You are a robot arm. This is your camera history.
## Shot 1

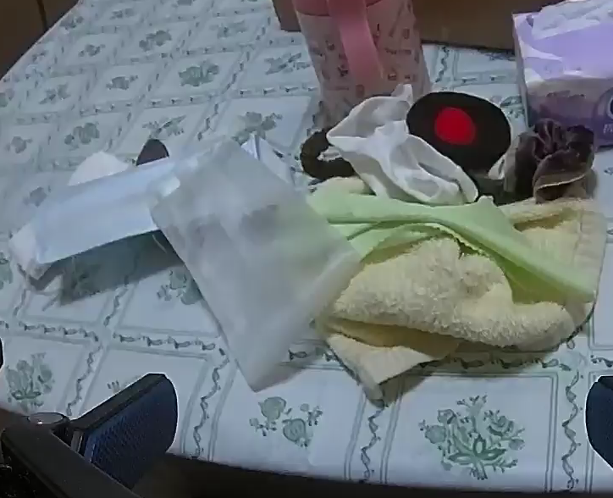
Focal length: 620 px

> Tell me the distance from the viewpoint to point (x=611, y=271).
Roughly 0.330 metres from the viewpoint.
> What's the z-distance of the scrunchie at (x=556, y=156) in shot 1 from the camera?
Around 0.349 metres.
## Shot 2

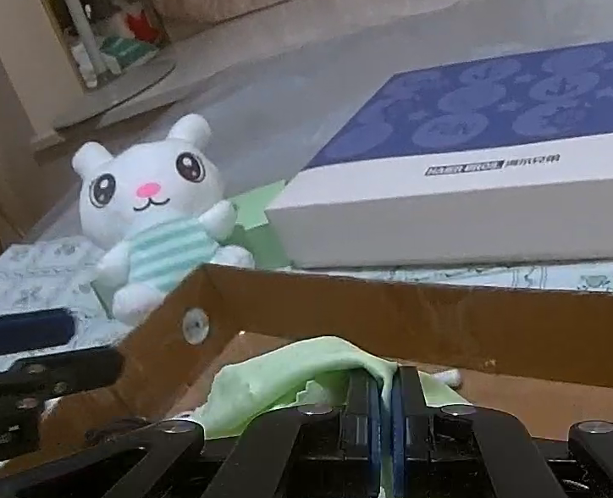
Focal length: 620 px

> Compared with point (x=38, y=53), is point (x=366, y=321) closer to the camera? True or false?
true
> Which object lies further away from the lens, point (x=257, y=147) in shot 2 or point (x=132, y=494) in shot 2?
The more distant is point (x=257, y=147) in shot 2.
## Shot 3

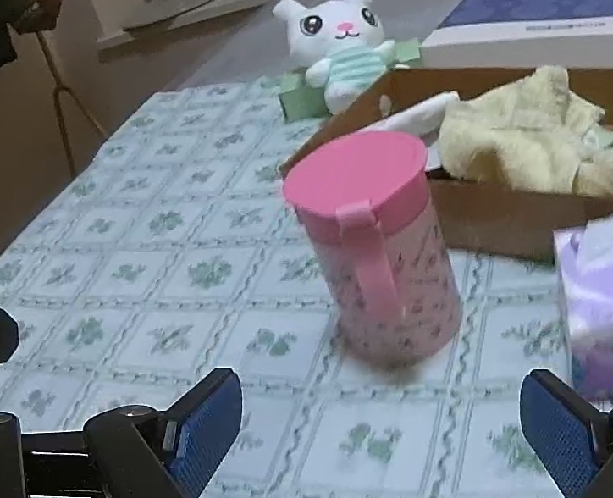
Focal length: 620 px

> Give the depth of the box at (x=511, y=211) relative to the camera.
The depth is 0.444 metres.
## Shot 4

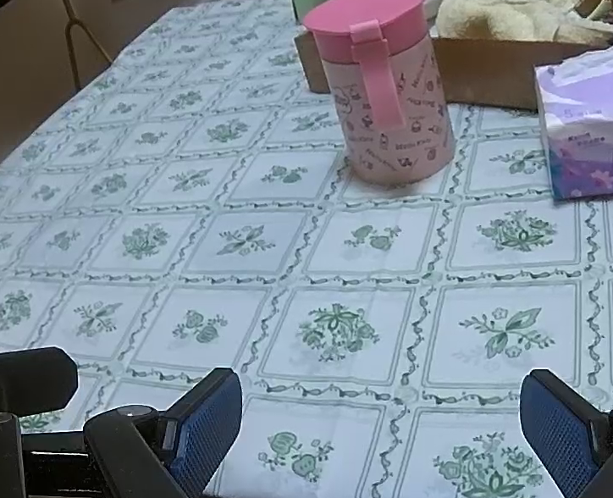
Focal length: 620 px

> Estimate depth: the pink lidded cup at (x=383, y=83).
Estimated at 0.425 metres.
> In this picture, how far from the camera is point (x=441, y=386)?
It's about 0.329 metres away.
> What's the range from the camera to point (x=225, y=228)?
0.508 metres.
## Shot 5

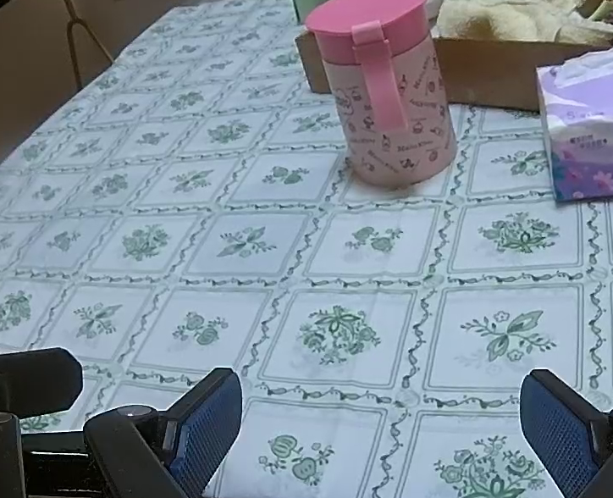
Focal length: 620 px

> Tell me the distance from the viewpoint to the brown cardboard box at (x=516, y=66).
Depth: 0.486 metres.
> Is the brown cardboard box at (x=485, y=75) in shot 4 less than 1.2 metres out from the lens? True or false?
true
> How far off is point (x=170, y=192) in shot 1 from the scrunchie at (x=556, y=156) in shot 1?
About 0.246 metres apart.
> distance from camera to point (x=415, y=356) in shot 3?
Looks like 0.426 metres.
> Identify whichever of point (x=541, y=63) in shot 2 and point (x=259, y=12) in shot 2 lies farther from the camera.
Point (x=259, y=12) in shot 2 is farther.
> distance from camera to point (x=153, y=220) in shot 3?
About 0.710 metres from the camera.
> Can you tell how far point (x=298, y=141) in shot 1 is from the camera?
That's 0.502 metres.
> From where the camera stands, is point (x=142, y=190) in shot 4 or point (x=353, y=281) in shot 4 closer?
Pretty sure it's point (x=353, y=281) in shot 4.
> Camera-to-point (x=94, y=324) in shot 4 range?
Its depth is about 0.464 metres.
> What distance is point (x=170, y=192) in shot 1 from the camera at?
Around 0.414 metres.
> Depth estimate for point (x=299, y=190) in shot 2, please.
It's roughly 0.499 metres from the lens.
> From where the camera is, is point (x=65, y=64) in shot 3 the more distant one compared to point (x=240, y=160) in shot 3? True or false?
true
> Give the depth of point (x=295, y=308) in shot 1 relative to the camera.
Maybe 0.348 metres.
